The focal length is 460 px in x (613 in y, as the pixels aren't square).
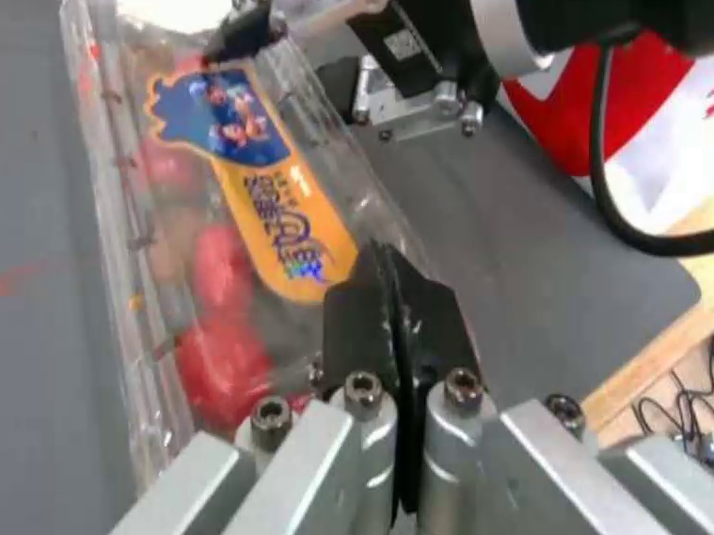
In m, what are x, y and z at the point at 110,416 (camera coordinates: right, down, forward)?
(-0.078, 0.035, 0.141)

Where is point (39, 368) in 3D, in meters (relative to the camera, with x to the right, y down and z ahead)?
(-0.102, 0.024, 0.142)

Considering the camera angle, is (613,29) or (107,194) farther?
(107,194)

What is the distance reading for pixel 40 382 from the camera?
0.140 meters

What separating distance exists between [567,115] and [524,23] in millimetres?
173

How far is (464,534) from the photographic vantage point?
0.094 meters

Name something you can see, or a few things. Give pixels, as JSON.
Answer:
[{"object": "clamshell", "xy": [210, 218]}]

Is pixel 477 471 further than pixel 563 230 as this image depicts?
No

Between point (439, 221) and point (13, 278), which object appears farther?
point (439, 221)

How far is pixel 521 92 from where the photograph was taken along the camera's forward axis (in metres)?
0.303

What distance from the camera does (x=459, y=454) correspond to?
0.089 m

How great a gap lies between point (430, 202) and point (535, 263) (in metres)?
0.062

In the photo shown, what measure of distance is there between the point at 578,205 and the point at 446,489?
0.247 meters

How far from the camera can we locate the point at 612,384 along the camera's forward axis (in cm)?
22.3

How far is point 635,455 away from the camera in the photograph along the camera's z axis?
7.9 centimetres

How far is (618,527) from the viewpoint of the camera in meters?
0.065

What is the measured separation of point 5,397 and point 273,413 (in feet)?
0.324

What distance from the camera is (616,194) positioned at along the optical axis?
0.908ft
